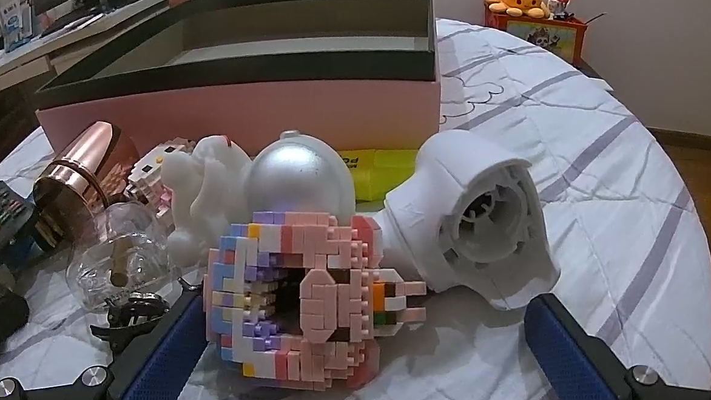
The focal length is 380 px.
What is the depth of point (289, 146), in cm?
12.7
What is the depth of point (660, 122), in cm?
134.9
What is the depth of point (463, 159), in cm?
10.2
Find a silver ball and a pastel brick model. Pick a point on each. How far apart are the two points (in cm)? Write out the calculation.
Silver ball: pixel (290, 176), depth ≈ 12.3 cm
Pastel brick model: pixel (317, 332), depth ≈ 9.1 cm
Gap in the image plane ≈ 4.3 cm
Depth gap = 12.3 − 9.1 = 3.2 cm
Distance = √(gap in the image plane² + depth gap²) = √(4.3² + 3.2²) = 5.4 cm
